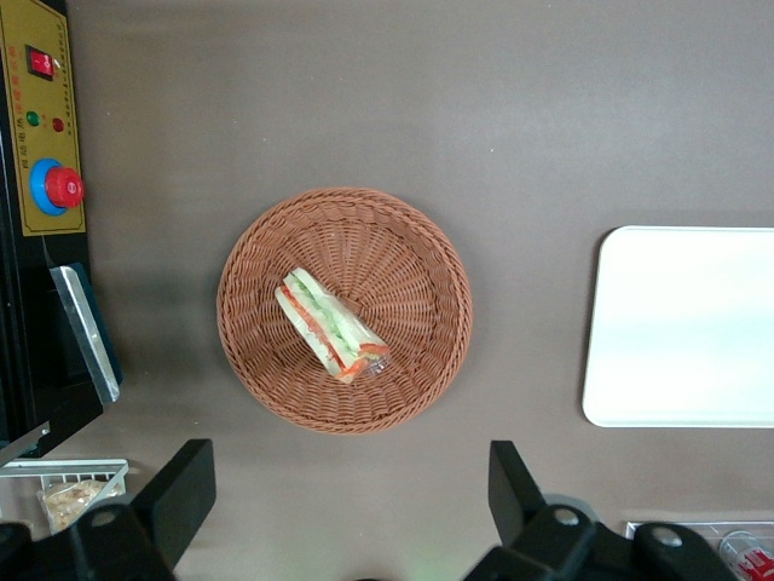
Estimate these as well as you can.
Q1. Can you see whether the red stop button seen at (48, 182) or the cream tray seen at (683, 326) is farther from the camera?
A1. Probably the cream tray.

Q2. need width of the round reddish-brown basket seen at (410, 254)
Give it in cm.
A2. 29.2 centimeters

Q3. How far is the round reddish-brown basket seen at (410, 254) from where the picture was taken? Give it in cm.
A3. Roughly 56.5 centimeters from the viewpoint.

Q4. What distance is the sandwich seen at (328, 323) from the camera at? Give it in cm.
A4. I'd say 50.3 centimeters.

